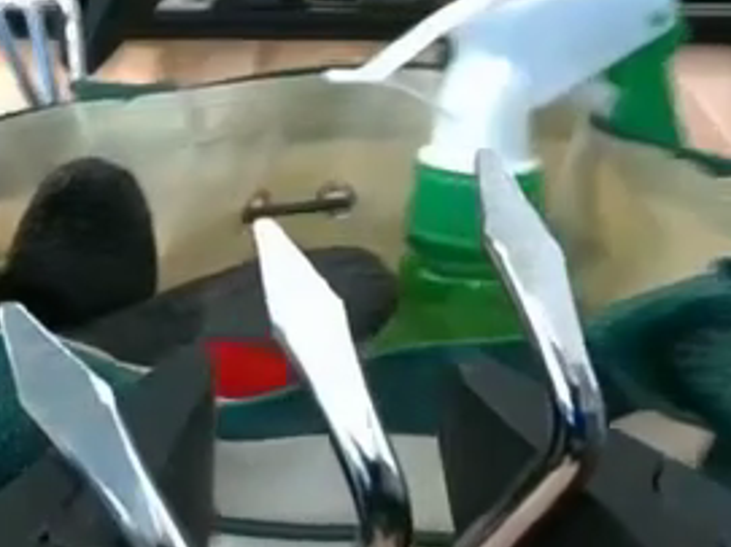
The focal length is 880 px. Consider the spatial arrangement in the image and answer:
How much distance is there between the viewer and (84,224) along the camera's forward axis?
170 millimetres

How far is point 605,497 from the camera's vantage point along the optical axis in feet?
0.237

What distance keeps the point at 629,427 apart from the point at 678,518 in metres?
0.073

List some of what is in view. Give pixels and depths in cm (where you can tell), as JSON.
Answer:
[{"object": "fork", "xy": [368, 456]}, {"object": "spray bottle", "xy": [519, 111], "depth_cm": 19.9}]

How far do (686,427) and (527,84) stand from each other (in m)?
0.088

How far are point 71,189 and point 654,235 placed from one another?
12.0 centimetres

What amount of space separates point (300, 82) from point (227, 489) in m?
0.108

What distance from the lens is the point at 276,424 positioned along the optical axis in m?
0.134

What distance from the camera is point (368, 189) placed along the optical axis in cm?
21.5

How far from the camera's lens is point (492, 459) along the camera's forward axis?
0.091 m

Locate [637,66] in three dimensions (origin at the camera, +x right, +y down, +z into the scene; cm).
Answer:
(6.2, -4.8, 20.8)

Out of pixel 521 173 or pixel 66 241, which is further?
pixel 521 173

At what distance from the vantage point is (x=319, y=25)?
58.1 centimetres

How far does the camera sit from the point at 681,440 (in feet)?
0.472

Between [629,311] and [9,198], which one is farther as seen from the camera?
[9,198]

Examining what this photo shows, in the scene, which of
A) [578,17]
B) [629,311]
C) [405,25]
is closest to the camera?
[629,311]

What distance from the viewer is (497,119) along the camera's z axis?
0.644ft

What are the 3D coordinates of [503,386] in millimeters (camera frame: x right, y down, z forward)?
(14, 12, 96)
